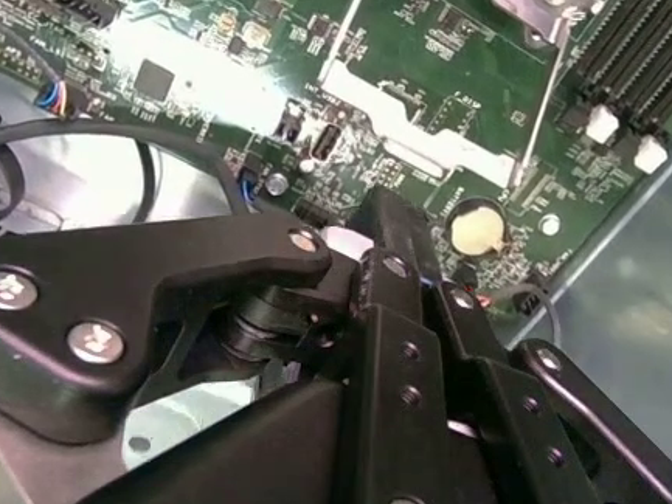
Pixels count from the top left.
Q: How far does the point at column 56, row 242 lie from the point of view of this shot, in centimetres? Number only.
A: 8.1
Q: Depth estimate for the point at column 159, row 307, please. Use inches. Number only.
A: 3.3
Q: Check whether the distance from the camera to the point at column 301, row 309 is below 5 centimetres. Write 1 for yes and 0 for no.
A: 0
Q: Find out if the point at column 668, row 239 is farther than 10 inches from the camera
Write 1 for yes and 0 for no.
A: 0
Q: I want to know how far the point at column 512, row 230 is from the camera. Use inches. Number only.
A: 9.0
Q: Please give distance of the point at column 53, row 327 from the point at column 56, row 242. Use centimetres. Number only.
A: 1.6
